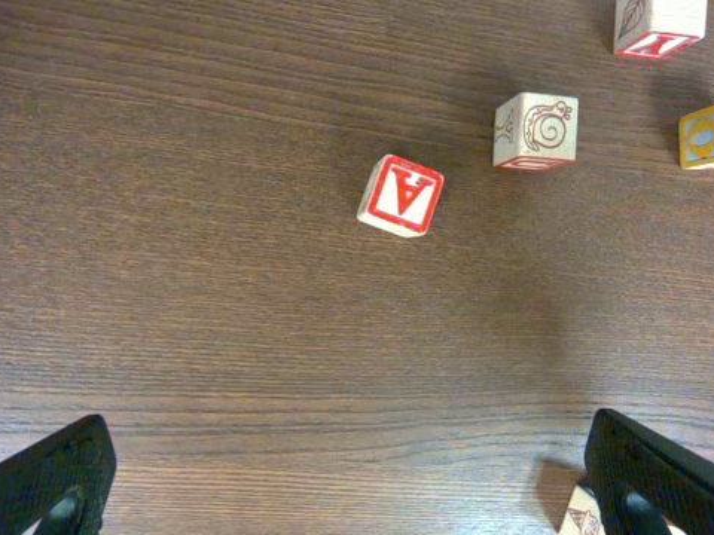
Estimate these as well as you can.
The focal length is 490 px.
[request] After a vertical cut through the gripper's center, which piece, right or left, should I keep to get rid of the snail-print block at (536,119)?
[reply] left
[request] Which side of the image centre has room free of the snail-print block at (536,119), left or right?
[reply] left
